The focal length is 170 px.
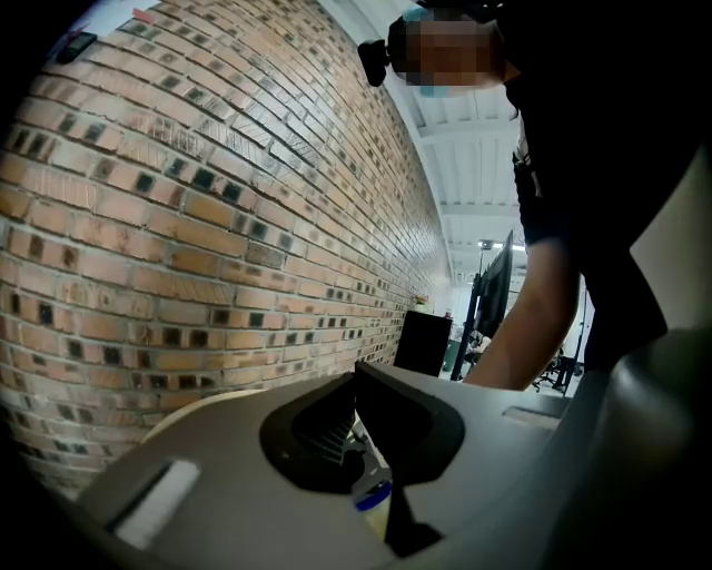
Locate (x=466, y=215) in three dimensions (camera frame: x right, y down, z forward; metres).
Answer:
(2.133, -1.293, 2.783)

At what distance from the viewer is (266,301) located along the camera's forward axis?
457 mm

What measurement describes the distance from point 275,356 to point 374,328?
2.266 ft

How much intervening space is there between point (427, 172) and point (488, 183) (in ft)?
4.377

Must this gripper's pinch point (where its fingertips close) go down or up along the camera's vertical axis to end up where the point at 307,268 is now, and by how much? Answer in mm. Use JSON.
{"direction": "up", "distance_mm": 100}

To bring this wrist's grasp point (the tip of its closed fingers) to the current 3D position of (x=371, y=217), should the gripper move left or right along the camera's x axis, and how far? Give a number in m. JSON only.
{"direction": "right", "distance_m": 0.069}

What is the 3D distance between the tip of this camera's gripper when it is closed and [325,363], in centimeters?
69.7

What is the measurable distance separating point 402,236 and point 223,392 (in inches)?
52.42

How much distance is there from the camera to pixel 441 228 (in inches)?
109.76

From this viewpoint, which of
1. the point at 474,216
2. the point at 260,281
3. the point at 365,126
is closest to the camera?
the point at 260,281

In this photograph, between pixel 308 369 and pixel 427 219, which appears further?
pixel 427 219

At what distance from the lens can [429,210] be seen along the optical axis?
6.422 feet

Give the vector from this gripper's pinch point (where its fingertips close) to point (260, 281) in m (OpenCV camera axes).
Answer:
(-0.277, -0.057, 0.326)

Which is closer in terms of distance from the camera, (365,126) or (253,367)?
(253,367)

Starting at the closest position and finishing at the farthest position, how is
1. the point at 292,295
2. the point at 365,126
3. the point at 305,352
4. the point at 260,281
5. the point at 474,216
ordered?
the point at 260,281, the point at 292,295, the point at 305,352, the point at 365,126, the point at 474,216

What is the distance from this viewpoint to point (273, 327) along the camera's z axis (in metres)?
0.484

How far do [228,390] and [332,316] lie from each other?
1.523 ft

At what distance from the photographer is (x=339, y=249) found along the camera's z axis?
27.11 inches

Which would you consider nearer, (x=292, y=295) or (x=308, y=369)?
(x=292, y=295)

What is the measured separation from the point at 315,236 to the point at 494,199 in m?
3.463

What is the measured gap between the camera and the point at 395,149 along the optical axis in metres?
0.976

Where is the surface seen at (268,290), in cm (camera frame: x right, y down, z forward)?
(-25.6, 2.3, 45.9)

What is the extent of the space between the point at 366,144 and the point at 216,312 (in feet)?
3.131

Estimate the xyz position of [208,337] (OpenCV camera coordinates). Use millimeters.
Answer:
(-370, 140, 330)

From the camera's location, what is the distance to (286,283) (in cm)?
50.5

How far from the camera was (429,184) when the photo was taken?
184.3cm

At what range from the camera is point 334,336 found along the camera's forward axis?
743 mm
